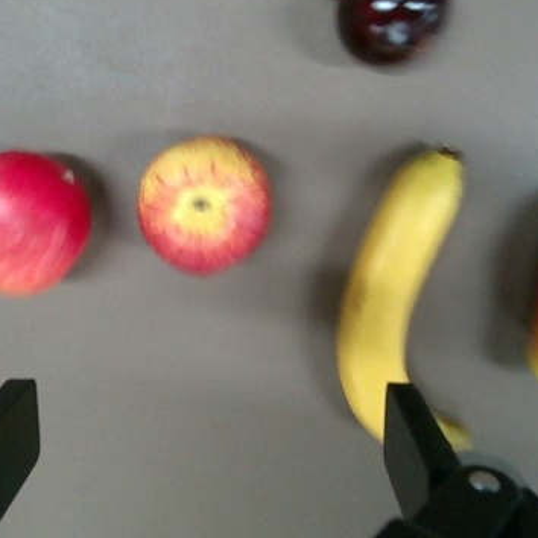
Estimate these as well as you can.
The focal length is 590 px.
If the image were rotated 180 degrees in its own plane, which side of the apple at (205, 205) would the banana at (395, 294) be on, right or left?

left

Sliding the banana at (395, 294) away from the apple at (205, 205)? Push it right or left, as the camera sees it?

right

Which of the apple at (205, 205) or the banana at (395, 294) sits with a smaller gap to the image's lower border?

the banana

